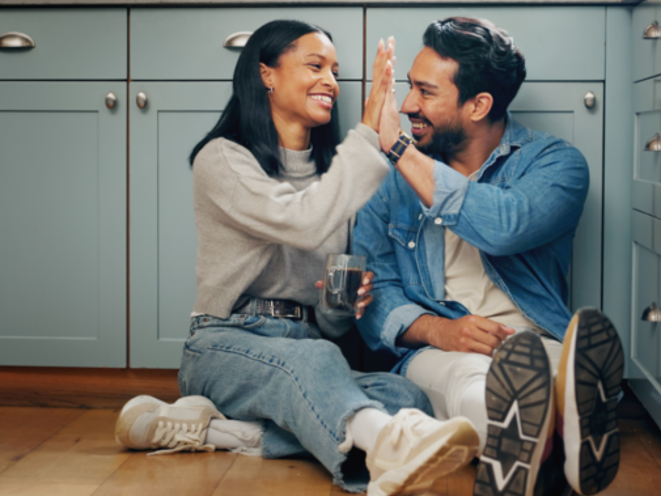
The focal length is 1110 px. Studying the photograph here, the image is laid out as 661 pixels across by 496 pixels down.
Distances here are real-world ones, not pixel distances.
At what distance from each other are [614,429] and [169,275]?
110 cm

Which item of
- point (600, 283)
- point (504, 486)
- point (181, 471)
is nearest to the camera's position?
point (504, 486)

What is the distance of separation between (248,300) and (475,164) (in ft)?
1.74

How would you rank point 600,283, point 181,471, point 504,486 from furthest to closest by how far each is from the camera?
point 600,283
point 181,471
point 504,486

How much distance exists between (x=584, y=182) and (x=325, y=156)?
0.51 meters

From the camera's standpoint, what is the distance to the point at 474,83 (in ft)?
7.24

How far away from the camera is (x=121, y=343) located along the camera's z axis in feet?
7.93

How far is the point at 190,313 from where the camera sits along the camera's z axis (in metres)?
2.40

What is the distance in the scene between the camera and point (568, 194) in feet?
7.07

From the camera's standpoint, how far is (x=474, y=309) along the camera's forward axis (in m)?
2.19

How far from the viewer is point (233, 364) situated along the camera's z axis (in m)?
2.05

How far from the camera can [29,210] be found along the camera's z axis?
94.4 inches

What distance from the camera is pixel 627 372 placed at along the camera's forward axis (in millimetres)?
2293

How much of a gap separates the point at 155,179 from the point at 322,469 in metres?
0.77

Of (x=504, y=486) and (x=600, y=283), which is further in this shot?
(x=600, y=283)

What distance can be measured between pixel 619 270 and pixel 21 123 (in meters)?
1.30

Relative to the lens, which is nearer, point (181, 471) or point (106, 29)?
point (181, 471)

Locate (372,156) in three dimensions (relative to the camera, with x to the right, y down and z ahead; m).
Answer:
(0.07, -0.17, 2.03)

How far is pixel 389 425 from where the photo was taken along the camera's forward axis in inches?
67.2

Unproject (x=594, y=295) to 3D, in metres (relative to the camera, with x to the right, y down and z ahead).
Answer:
(0.54, 0.10, 2.33)

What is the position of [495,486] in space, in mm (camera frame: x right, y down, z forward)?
(238, 345, 1620)

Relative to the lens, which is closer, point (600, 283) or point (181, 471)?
point (181, 471)

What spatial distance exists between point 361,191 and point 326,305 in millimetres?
224
